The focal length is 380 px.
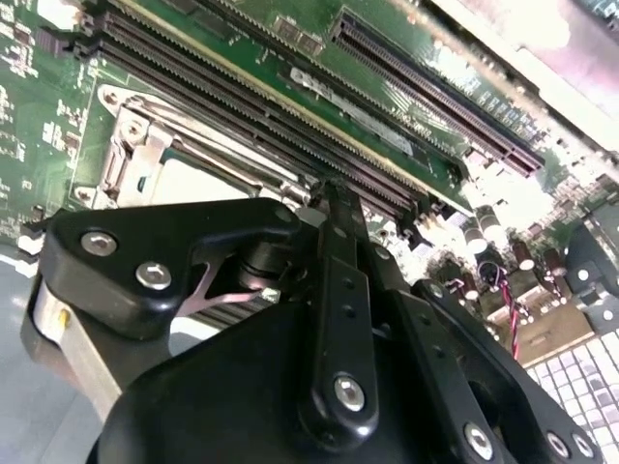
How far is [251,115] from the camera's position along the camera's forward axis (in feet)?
0.473

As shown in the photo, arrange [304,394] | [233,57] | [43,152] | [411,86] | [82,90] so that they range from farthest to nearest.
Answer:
[43,152]
[82,90]
[411,86]
[233,57]
[304,394]

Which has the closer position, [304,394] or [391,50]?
[304,394]

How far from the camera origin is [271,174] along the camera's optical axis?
160 mm

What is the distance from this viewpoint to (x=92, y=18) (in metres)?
0.114

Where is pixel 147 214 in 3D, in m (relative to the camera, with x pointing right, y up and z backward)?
(-0.037, 0.003, -0.088)

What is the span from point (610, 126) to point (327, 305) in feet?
0.202

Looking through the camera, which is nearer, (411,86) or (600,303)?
(411,86)

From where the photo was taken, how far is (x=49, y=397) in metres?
0.177

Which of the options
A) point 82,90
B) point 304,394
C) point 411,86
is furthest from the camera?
point 82,90

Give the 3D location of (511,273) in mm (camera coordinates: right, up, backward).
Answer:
(100, -22, -188)

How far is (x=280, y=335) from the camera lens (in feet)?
0.259

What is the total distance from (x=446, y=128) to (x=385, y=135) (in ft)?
0.106

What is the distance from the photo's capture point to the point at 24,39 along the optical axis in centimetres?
13.4

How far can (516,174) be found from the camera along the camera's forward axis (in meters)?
0.153

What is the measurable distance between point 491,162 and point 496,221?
0.093ft

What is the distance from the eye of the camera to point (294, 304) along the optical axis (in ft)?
0.293

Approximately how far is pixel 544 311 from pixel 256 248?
0.492ft

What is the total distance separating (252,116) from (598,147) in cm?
10.9

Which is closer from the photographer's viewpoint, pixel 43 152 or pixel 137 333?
pixel 137 333

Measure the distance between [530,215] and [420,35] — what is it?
9.4 centimetres

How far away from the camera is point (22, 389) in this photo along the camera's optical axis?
174mm

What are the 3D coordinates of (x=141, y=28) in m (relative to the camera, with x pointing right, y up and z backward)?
(-0.055, 0.066, -0.126)
